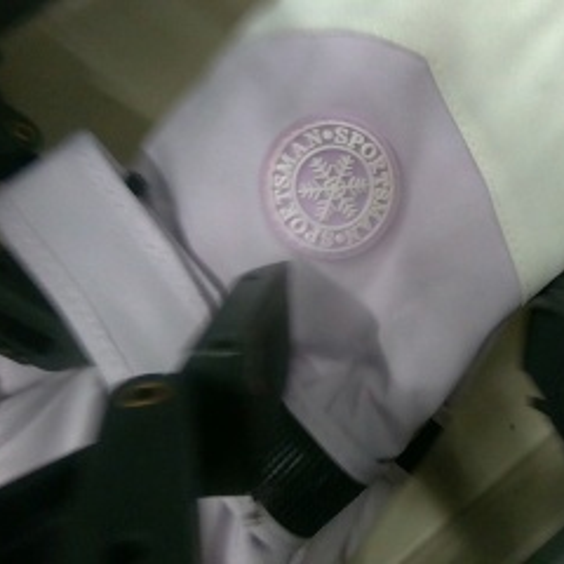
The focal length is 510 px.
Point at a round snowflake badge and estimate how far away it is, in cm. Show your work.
Position in the image: (332, 184)
Edges: (330, 121), (330, 254)
Size in the image = 254 - 121 = 133 px
Real size: about 2.5 cm
Depth = focal length * real size / size in the image = 510 * 2.5 / 133 = 9.6 cm
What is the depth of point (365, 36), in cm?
9.4
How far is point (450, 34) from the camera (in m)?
0.094
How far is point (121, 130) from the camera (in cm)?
18.3
